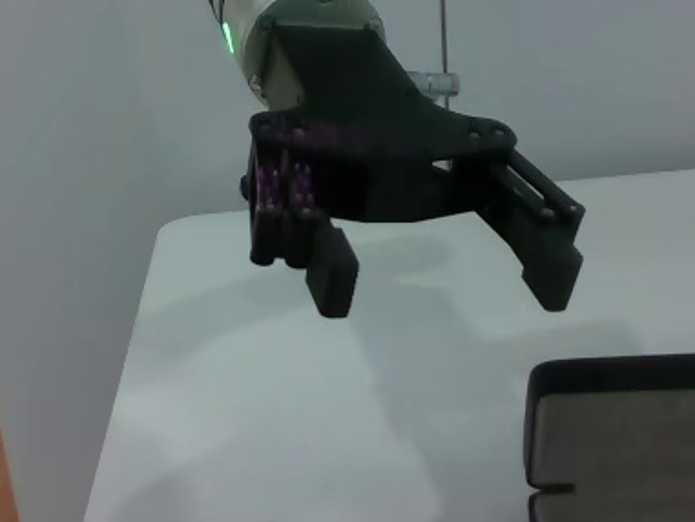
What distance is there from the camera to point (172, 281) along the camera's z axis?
28.02 inches

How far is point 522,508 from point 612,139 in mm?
473

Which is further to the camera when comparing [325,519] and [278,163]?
[325,519]

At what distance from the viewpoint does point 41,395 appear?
91.8cm

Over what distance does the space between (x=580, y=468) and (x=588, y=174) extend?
0.469m

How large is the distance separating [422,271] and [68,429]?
38.3 cm

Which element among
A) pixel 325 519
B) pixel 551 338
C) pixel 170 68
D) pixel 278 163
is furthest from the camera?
pixel 170 68

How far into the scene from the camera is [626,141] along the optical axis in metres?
0.885

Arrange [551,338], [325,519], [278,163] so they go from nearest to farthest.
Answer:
1. [278,163]
2. [325,519]
3. [551,338]

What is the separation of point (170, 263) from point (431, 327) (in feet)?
0.653

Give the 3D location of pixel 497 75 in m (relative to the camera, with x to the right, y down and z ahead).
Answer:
(0.115, -0.143, 0.848)

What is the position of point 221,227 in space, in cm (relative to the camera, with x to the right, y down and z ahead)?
(-9.1, -2.4, 79.9)

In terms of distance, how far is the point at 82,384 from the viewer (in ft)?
3.015

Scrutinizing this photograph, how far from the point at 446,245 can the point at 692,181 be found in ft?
0.751

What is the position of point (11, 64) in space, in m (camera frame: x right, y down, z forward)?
(-0.248, -0.145, 0.805)

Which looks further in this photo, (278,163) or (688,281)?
(688,281)

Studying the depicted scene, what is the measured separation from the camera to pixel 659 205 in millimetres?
815

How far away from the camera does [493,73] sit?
847mm

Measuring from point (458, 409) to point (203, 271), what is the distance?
237 mm

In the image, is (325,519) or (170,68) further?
(170,68)

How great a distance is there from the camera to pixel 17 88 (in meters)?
0.813

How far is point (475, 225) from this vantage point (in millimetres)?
787

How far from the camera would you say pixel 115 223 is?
0.861 metres
